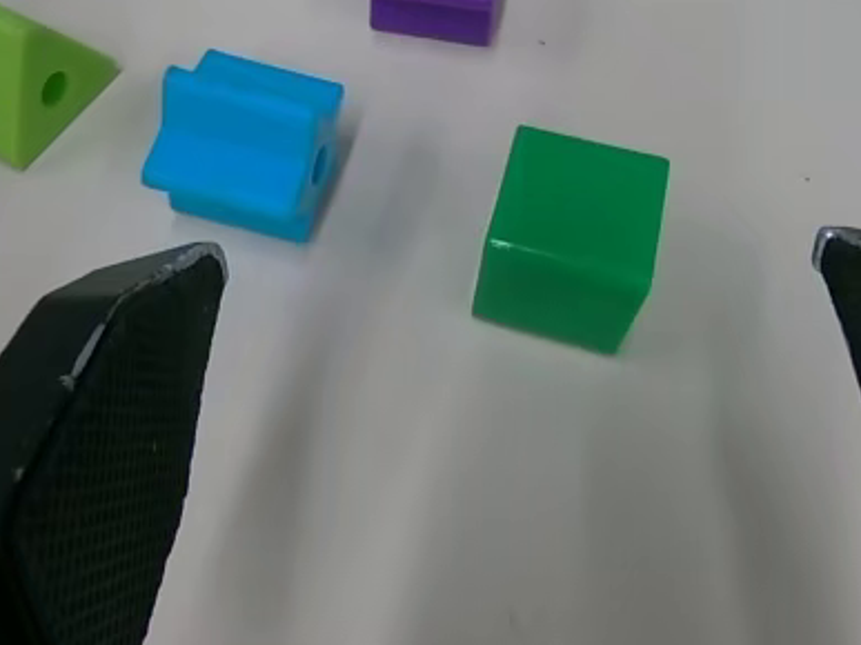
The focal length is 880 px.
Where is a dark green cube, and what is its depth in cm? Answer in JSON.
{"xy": [575, 234], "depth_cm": 14.8}
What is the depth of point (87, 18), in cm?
20.4
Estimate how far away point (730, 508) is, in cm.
14.7
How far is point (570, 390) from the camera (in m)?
0.159
